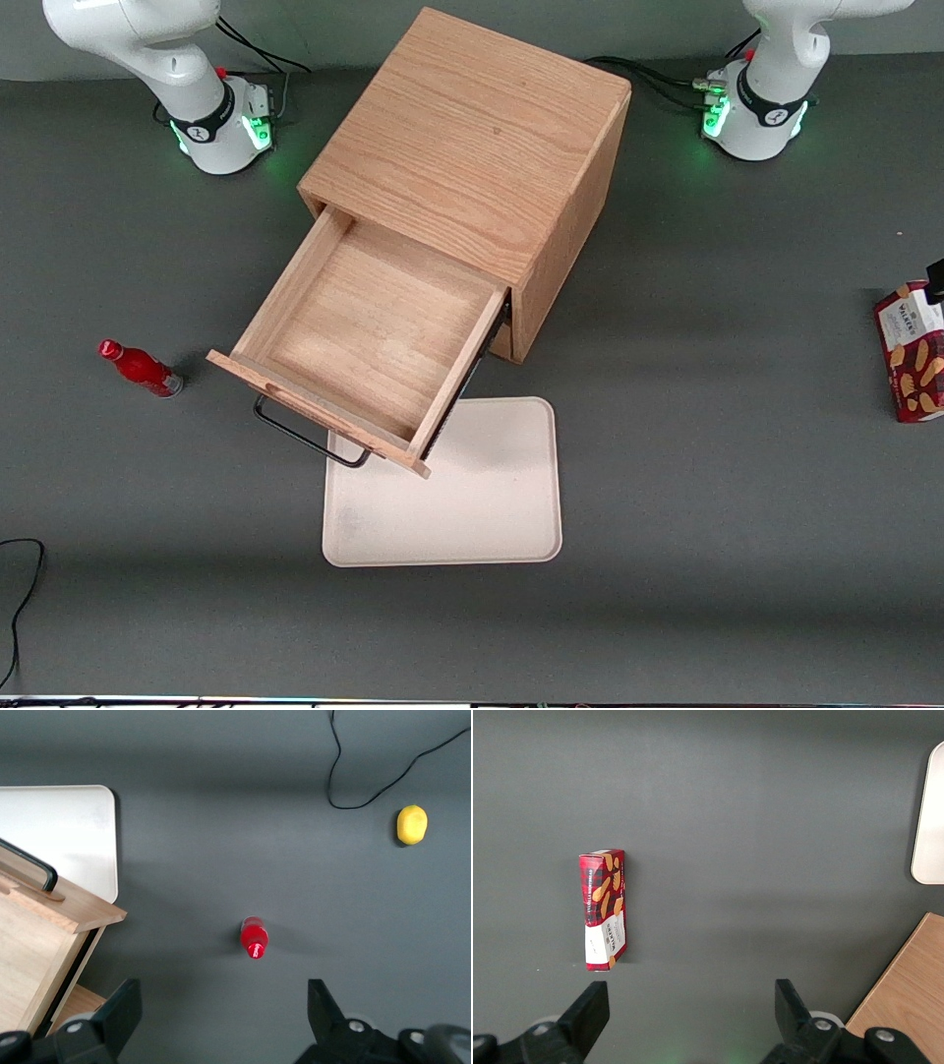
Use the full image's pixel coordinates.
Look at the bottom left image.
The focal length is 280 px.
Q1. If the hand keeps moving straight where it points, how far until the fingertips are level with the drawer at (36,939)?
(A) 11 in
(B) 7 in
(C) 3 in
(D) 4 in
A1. (A)

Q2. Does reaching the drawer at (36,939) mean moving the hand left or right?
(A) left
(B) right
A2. (A)

